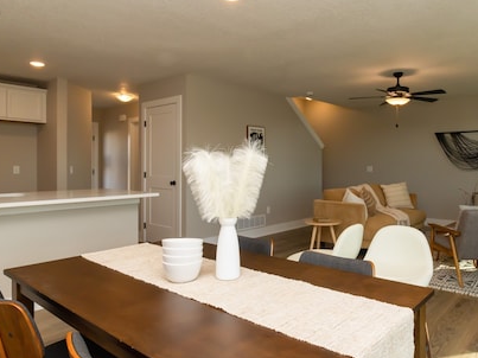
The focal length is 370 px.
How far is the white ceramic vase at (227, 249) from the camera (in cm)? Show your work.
Edge pixels: (227, 218), (227, 280)
Real size ~ 25.3 cm
Apparent size = 280 - 218 = 62 px
Depth = focal length * real size / apparent size = 370 * 25.3 / 62 = 151.0 cm
